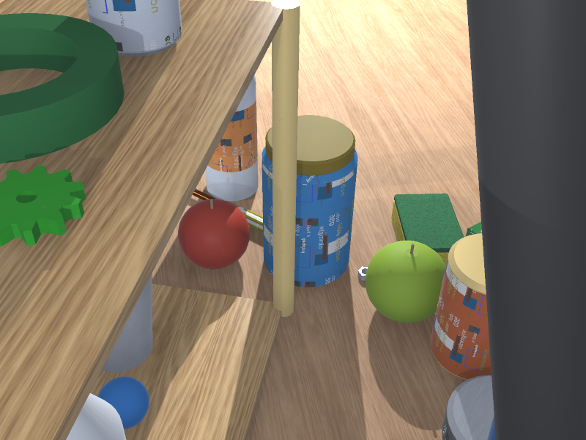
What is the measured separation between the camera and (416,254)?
1.991ft

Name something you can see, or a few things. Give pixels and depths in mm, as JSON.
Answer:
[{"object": "jar", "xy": [316, 199], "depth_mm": 598}, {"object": "ball", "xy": [127, 399], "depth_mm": 516}, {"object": "sponge", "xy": [426, 221], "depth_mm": 702}, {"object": "gear", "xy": [38, 204], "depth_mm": 277}]

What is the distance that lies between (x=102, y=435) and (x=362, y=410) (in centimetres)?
24.9

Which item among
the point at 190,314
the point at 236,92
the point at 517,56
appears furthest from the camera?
the point at 190,314

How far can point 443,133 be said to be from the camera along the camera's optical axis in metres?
0.898

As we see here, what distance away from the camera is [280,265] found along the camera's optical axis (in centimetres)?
60.1

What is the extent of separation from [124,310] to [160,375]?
0.351 m

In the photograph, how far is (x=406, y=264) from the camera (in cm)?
60.0

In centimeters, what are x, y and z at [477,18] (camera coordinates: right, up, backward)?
(5.6, 6.1, -20.9)

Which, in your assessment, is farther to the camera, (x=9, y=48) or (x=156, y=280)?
(x=156, y=280)

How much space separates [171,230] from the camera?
0.285m

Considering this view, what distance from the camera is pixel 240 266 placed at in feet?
2.280

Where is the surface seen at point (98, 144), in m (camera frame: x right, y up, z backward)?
(-0.092, 0.036, -0.325)

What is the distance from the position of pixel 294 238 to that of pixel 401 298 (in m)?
0.107

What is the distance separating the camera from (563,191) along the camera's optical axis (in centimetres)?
22.6

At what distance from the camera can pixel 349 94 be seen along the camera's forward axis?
974 mm

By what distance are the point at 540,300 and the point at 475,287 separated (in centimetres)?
27.6

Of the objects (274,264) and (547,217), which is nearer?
(547,217)
